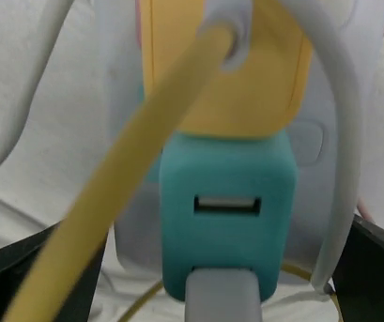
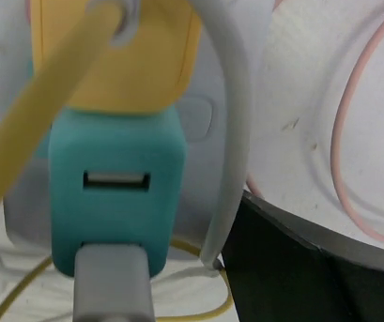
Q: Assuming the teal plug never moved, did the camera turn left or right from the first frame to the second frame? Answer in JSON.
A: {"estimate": "right"}
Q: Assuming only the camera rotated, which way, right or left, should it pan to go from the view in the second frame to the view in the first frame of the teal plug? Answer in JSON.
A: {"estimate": "left"}
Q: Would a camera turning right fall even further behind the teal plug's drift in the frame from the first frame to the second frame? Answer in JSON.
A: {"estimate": "yes"}
